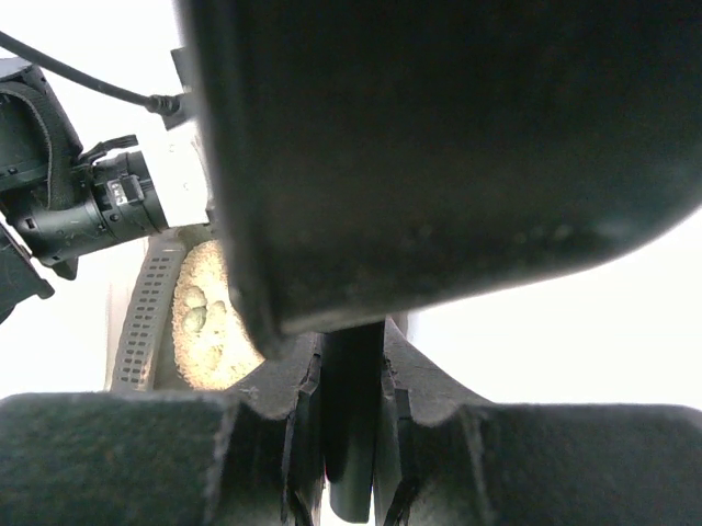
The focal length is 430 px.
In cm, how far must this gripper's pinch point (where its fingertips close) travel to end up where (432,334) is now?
25.3

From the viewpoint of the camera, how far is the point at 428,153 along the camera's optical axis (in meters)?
0.056

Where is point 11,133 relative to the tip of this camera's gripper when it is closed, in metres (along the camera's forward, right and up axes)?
(0.073, -0.178, 0.085)

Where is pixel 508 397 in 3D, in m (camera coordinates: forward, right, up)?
(0.343, 0.124, -0.108)

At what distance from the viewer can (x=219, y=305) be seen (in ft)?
1.639

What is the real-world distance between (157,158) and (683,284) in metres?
0.361

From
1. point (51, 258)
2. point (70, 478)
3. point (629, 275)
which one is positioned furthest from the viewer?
point (629, 275)

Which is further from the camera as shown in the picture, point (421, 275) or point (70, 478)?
point (421, 275)

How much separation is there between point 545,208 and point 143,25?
29.10 inches

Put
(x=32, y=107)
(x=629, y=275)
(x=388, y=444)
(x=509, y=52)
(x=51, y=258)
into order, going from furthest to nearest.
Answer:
1. (x=629, y=275)
2. (x=51, y=258)
3. (x=32, y=107)
4. (x=388, y=444)
5. (x=509, y=52)

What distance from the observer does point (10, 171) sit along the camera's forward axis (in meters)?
0.233

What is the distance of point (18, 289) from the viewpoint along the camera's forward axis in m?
0.248

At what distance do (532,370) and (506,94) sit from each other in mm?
329

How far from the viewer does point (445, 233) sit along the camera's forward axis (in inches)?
2.48

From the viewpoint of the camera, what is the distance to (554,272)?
0.069m

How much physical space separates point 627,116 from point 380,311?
0.148 feet

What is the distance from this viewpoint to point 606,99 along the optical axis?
56 millimetres

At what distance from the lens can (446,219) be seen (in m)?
0.062

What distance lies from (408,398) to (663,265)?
1.071ft

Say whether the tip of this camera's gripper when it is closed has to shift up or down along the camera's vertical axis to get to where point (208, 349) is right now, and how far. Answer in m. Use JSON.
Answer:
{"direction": "down", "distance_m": 0.082}

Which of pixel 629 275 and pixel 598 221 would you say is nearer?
pixel 598 221

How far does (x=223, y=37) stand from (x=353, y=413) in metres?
0.081

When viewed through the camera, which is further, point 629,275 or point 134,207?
point 629,275

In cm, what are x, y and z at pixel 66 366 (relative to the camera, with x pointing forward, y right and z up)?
(64.8, -44.0, -15.9)

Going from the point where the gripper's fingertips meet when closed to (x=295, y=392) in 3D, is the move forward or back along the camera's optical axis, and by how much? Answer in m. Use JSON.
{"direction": "back", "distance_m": 0.065}

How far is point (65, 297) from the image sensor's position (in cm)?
70.8

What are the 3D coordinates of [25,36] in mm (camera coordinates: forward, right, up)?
(597, -461, 318)
